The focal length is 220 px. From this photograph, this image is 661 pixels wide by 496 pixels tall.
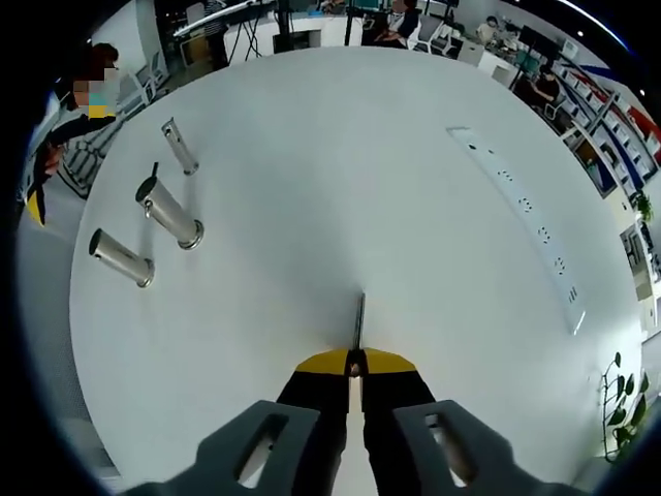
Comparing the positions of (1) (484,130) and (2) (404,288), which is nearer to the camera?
(2) (404,288)

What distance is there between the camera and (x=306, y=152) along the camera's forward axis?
188 mm

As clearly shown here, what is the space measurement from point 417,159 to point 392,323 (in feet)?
0.518

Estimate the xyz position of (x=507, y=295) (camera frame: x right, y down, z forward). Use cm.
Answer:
(13.9, 3.5, 14.6)

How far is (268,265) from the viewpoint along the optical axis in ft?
0.469

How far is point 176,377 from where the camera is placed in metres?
0.103

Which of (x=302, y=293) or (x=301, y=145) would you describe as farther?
(x=301, y=145)

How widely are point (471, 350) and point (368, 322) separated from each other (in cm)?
8.1

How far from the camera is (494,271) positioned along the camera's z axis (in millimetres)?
154

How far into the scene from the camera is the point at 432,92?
11.10 inches

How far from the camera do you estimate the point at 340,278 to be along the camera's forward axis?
5.63 inches

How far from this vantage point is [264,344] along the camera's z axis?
0.401ft

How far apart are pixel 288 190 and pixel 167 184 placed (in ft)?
0.474

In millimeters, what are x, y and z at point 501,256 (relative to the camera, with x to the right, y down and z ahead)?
(141, 3, 160)

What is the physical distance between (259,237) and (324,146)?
110 millimetres

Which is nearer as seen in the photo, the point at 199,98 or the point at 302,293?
the point at 302,293

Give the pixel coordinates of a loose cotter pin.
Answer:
[358, 321]

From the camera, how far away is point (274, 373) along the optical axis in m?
0.115
